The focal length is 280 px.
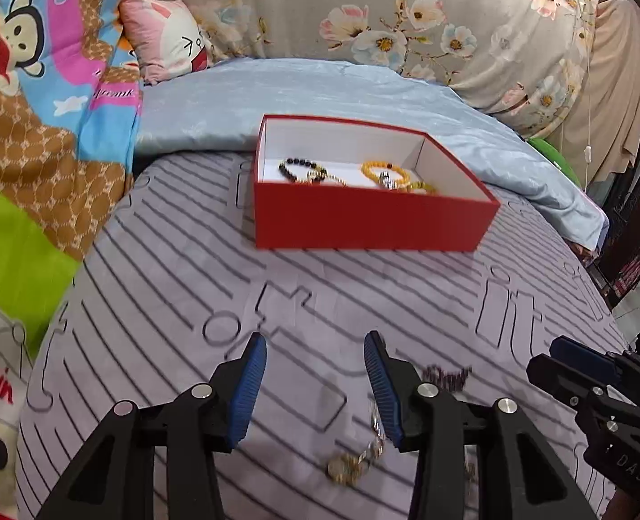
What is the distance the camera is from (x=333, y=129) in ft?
1.09

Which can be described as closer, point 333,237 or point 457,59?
point 333,237

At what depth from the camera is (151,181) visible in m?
0.28

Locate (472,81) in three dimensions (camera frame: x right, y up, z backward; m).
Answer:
(0.667, 0.778, -0.884)

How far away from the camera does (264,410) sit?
0.456 feet

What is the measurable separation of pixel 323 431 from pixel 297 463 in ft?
0.08

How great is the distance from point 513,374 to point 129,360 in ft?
0.93

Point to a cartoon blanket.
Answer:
(35, 131)

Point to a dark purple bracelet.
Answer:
(446, 376)

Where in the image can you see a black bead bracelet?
[300,172]

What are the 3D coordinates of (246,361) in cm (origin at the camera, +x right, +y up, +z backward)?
(-2.7, -3.7, -9.4)

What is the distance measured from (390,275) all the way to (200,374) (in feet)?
0.54

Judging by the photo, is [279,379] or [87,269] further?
[87,269]

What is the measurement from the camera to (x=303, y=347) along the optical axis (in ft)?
0.56

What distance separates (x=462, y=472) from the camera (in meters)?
0.04

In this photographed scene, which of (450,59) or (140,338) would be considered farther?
(450,59)

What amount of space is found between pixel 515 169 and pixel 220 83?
0.70 m

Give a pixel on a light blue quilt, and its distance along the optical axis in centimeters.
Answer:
[359,86], 71.3 centimeters

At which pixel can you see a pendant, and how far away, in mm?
(352, 464), 122 mm

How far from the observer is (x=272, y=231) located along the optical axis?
0.711ft

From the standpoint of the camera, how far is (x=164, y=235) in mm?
223

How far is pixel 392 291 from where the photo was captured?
215 mm

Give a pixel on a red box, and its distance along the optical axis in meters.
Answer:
(372, 226), 0.225 meters
